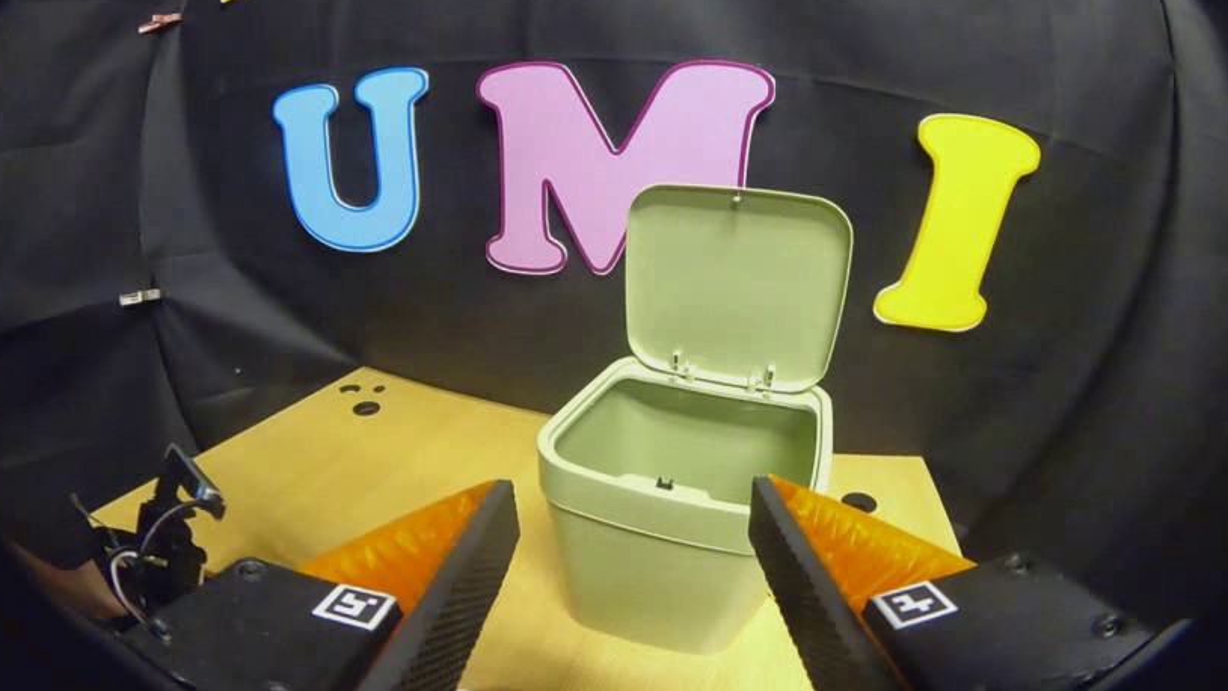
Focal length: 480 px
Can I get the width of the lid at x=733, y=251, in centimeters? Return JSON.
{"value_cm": 19.0}
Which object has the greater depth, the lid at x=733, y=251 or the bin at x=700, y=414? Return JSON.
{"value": "bin"}
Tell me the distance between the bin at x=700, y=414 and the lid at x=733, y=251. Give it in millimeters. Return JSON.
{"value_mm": 188}
